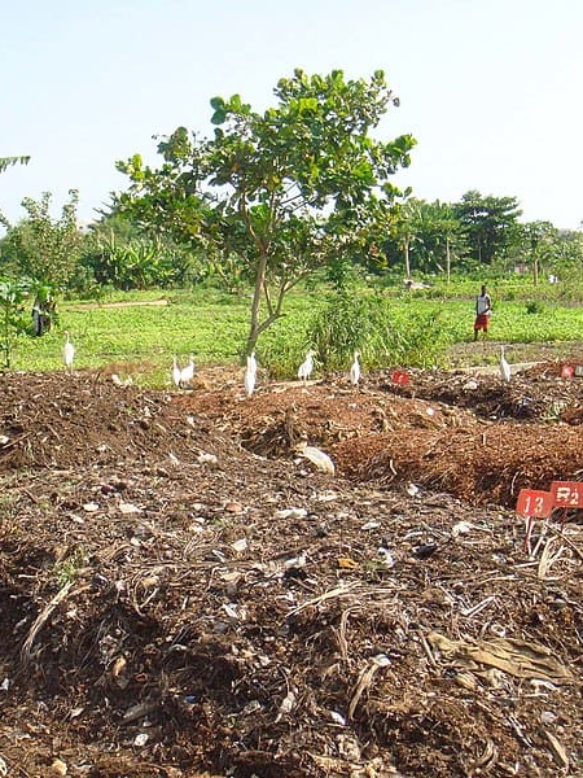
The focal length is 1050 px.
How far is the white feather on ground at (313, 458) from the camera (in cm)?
729.3
